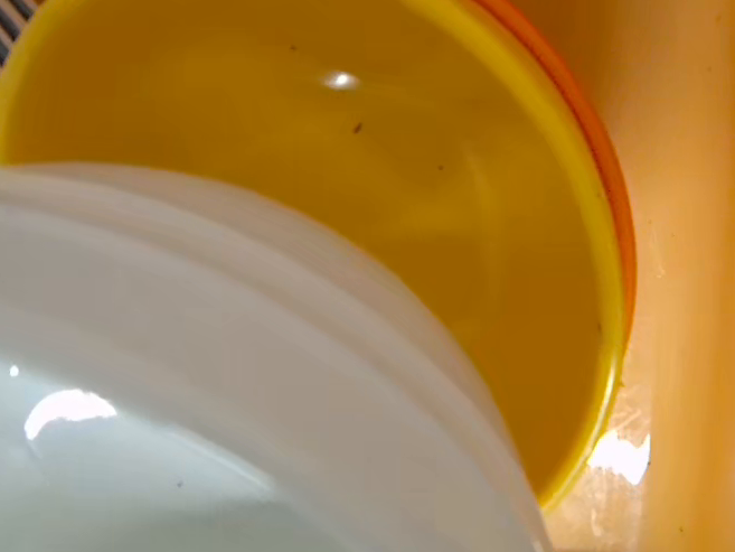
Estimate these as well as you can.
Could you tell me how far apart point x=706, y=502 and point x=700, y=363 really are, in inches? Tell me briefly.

approx 1.2 in

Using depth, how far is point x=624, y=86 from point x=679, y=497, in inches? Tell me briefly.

Around 4.1 in, point to point.

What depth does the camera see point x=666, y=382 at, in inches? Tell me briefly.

Depth: 7.3 in.

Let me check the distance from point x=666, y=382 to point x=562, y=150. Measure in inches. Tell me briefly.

3.9 in or so.

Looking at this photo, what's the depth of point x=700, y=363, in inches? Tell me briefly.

About 7.0 in.

